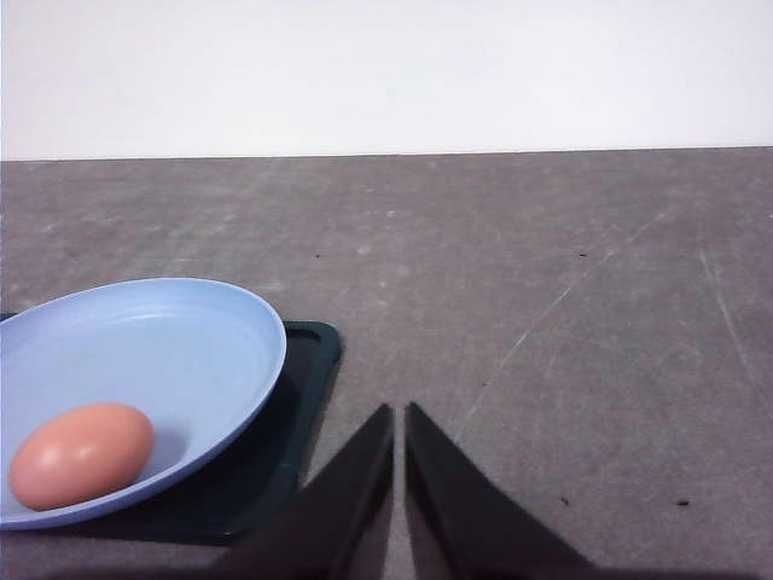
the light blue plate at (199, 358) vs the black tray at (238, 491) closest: the black tray
